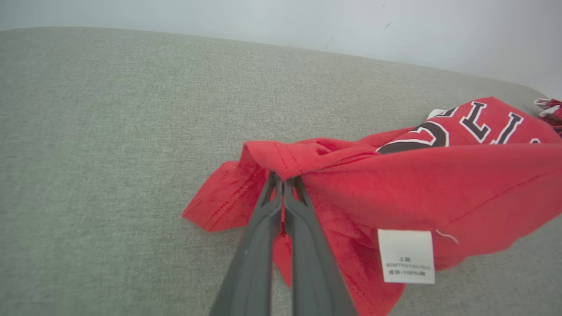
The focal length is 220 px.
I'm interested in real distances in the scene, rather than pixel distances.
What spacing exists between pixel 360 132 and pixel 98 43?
0.950 feet

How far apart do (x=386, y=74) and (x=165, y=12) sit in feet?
1.254

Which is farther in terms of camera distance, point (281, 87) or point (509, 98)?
point (509, 98)

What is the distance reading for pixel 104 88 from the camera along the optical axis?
18.1 centimetres

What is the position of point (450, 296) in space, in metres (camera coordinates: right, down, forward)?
(0.118, 0.101, 0.141)

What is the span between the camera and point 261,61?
24.9cm

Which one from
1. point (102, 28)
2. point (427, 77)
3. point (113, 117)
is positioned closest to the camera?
point (113, 117)

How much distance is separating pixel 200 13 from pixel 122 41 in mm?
197

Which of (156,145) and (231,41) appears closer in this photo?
(156,145)

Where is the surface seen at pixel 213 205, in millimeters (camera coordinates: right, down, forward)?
(-38, 32, 125)

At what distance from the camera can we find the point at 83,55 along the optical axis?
20.6 cm

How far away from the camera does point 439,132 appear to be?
0.164 meters

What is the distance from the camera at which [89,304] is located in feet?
0.342

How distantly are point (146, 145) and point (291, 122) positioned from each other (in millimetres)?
117

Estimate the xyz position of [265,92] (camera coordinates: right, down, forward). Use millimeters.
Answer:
(-14, -59, 214)

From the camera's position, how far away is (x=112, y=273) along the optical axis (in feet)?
0.370

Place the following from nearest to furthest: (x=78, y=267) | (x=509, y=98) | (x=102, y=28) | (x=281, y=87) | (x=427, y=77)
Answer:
(x=78, y=267) → (x=281, y=87) → (x=102, y=28) → (x=427, y=77) → (x=509, y=98)

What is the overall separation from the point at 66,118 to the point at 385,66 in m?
0.378

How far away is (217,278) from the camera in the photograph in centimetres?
12.1

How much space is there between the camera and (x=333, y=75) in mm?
263

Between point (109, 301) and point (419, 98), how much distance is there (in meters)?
0.345

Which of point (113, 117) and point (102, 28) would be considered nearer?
point (113, 117)

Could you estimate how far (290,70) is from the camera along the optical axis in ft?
0.813
